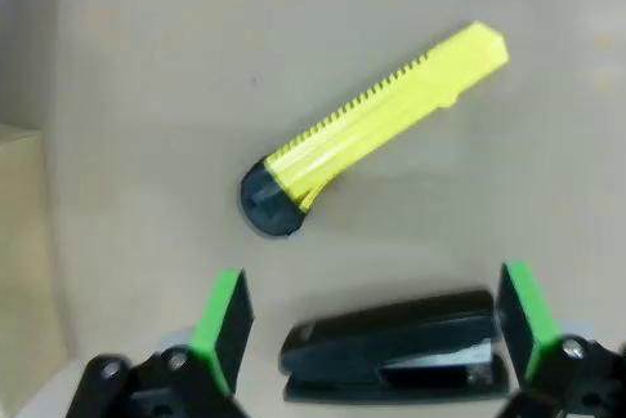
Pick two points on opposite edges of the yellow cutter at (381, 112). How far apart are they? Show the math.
Real span ~ 14.2 cm
Opposite edges: (249, 218), (488, 27)
Span in pixels = sqrt((488 - 249)**2 + (218 - 27)**2) = 306 px
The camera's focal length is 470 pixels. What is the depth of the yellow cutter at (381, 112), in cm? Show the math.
Depth = focal length * real span / span in pixels = 470 * 14.2 / 306 = 21.8 cm
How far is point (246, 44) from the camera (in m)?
0.217
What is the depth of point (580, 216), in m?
0.215
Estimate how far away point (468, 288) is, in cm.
23.0
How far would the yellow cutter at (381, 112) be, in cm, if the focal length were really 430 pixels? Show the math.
Depth = focal length * real span / span in pixels = 430 * 14.2 / 306 = 20.0 cm
